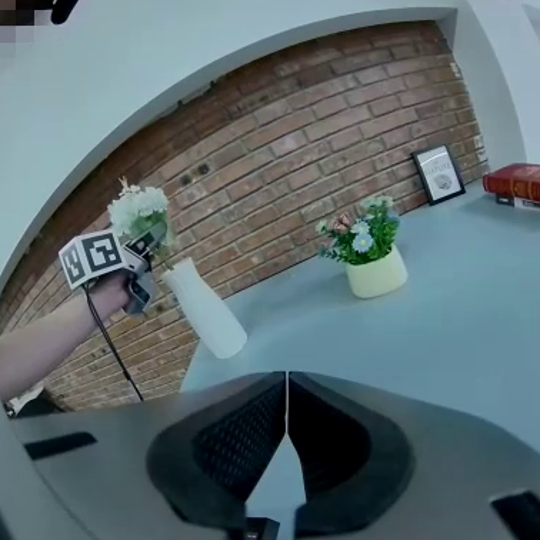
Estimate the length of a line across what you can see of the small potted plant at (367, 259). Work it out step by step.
Physical size ≈ 16.8 cm
Opposite edges: (353, 217), (380, 294)
Size in the image = sqrt((380 - 353)^2 + (294 - 217)^2) = 82 px
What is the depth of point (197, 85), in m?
0.513
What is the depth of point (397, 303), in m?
0.397
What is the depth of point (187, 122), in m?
0.606
